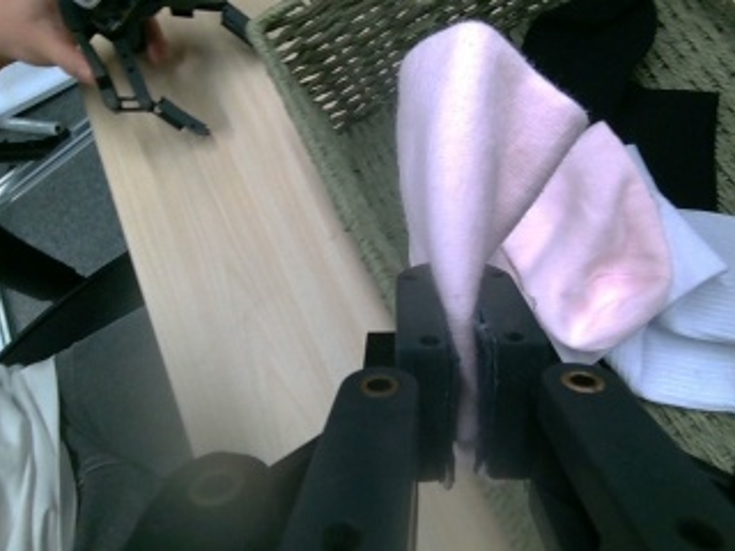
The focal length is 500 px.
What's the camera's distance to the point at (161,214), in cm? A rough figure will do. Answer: about 40 centimeters
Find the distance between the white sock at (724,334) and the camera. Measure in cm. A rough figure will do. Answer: about 23 centimeters
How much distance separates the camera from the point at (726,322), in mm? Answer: about 230 millimeters
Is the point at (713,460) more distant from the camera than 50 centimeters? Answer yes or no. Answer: no
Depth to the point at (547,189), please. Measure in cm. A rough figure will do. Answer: about 25 centimeters
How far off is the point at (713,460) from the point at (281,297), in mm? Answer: about 267 millimeters
